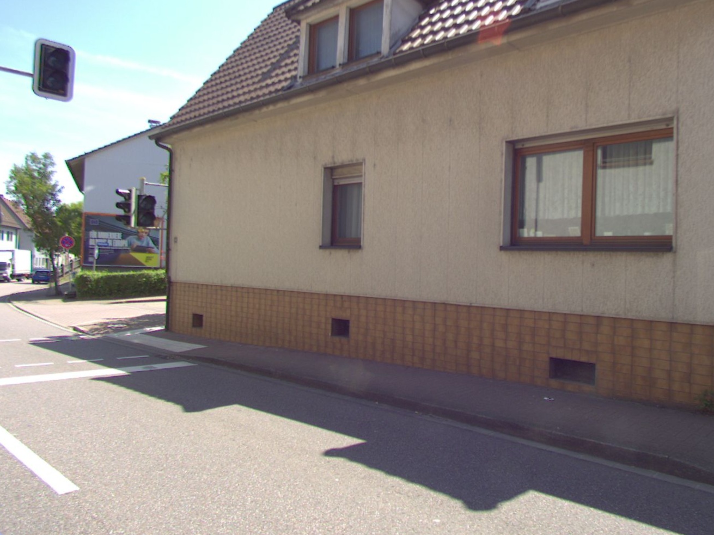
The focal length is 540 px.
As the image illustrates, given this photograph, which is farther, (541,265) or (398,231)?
(398,231)

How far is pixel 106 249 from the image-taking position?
3016 cm

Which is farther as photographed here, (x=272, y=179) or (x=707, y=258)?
(x=272, y=179)

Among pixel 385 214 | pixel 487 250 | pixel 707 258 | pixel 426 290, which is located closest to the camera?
pixel 707 258

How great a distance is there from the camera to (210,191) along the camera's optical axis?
12.2m

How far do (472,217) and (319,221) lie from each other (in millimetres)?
3197

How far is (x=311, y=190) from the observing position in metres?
9.75

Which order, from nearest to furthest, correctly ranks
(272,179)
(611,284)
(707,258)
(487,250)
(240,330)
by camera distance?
(707,258)
(611,284)
(487,250)
(272,179)
(240,330)

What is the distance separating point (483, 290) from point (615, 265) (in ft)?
5.87

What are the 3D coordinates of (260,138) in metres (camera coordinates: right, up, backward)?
(-1.88, 2.48, -10.91)

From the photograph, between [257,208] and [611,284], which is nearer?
[611,284]

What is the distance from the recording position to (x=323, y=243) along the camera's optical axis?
9.59 meters

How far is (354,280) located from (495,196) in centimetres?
289

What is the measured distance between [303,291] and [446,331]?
3.25 meters

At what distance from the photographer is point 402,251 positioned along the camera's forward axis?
8.23m

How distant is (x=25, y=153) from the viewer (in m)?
28.8

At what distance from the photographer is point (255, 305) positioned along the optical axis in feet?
36.1

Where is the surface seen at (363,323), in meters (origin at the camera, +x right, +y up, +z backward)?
(0.12, -0.88, -8.86)

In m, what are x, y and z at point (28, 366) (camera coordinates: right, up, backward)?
(-4.90, -1.43, -8.68)

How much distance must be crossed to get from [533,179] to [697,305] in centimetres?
267

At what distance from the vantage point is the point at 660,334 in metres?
5.51

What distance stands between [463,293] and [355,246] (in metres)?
2.25

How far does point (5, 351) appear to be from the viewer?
34.1ft
